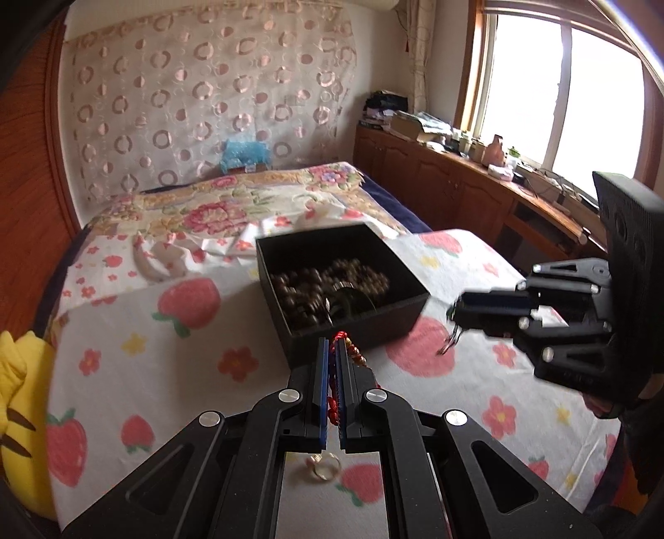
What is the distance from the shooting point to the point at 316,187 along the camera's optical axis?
3.959 feet

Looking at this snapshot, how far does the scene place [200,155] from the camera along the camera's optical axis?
5.109ft

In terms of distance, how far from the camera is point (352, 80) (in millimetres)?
1607

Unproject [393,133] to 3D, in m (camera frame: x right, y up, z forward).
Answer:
(0.463, 1.109, 1.639)

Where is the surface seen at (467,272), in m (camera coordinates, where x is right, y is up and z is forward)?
(0.199, 0.014, 0.337)

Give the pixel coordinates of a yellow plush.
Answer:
(17,394)

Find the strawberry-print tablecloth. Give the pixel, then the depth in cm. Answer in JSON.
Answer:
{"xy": [166, 365], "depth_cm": 18.8}

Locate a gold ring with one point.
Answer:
(324, 471)

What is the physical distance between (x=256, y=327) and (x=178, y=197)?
1121mm

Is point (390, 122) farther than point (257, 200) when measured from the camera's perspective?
Yes

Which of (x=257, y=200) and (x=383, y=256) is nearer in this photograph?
(x=383, y=256)

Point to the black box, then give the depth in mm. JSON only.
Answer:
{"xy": [353, 328], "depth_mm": 188}

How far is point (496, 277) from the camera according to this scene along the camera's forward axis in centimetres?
33.9

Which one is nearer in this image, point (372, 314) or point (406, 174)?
point (372, 314)

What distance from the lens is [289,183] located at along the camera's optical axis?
3.955 ft

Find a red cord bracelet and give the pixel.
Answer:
(333, 410)

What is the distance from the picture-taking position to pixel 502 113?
124.6 cm

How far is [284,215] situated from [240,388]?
0.842 m

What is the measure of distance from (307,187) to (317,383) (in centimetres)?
122.4

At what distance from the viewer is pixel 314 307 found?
0.677 feet

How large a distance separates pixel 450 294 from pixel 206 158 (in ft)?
6.395

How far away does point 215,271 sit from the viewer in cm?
28.6
